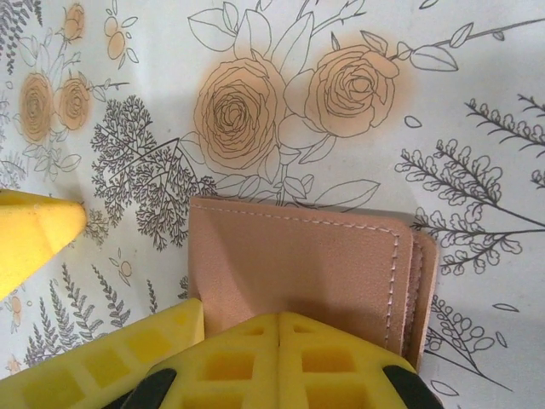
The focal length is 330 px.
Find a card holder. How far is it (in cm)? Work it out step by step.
Position in the image: (289, 264)
Edges: (188, 259), (432, 297)
Size in pixels = √((432 − 188)² + (297 − 259)²) = 247 px
True size ≈ 8.0 cm
Distance = focal length × true size ÷ size in pixels = 330 × 8.0 ÷ 247 = 10.7 cm
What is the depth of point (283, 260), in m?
0.103
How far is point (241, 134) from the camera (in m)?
0.117
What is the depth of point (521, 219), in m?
0.077
